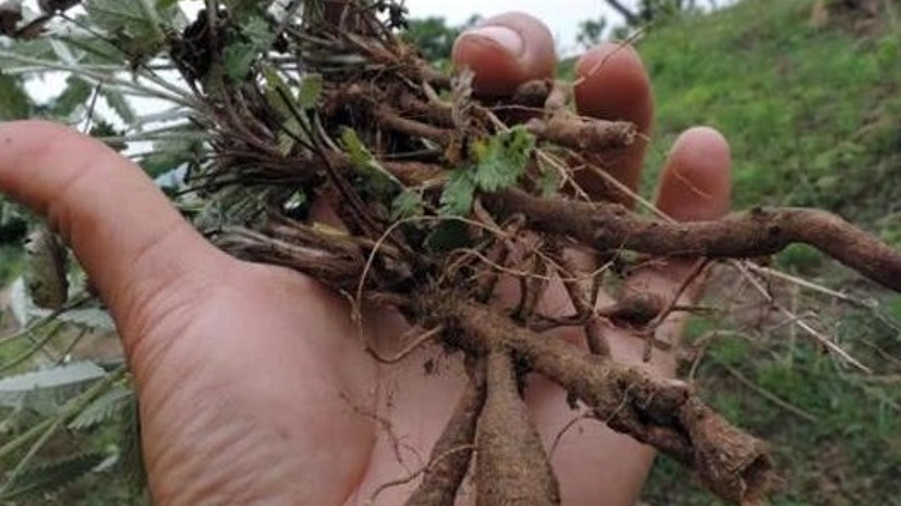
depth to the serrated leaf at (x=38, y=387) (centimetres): 33.3
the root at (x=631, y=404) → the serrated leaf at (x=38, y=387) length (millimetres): 126
